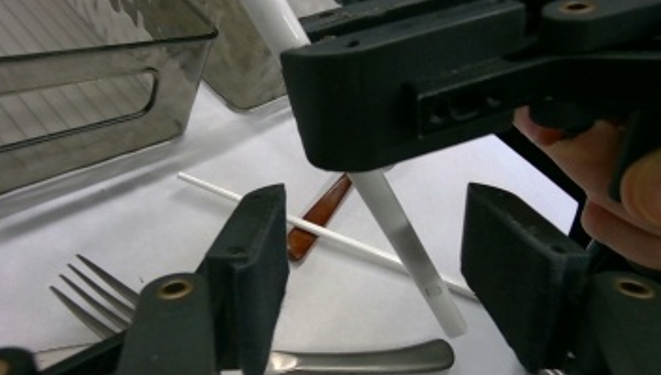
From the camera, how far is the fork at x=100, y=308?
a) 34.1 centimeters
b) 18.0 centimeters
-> b
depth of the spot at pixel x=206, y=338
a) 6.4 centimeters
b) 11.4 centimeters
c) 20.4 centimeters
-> a
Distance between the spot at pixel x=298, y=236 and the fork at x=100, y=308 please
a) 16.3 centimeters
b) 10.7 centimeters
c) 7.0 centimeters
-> b
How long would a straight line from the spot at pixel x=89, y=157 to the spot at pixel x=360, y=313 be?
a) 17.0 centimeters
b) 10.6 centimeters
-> a
